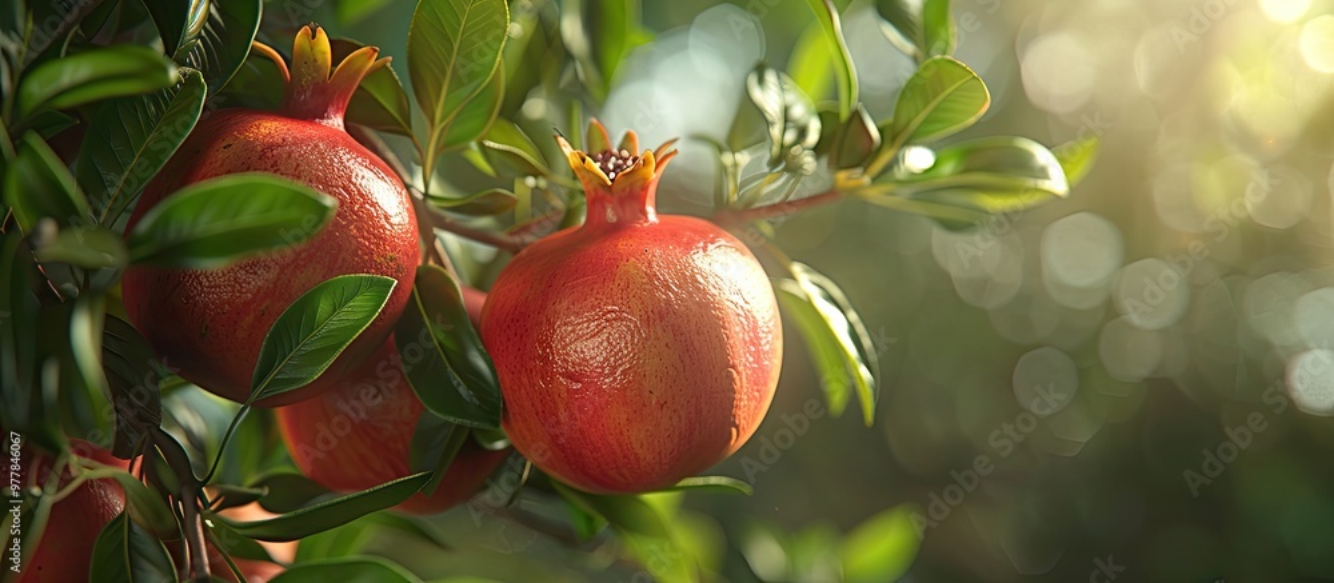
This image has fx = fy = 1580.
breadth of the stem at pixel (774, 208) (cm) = 0.4
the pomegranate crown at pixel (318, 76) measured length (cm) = 3.7
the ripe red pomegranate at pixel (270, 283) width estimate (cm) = 9.6
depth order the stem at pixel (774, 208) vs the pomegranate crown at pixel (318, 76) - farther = stem
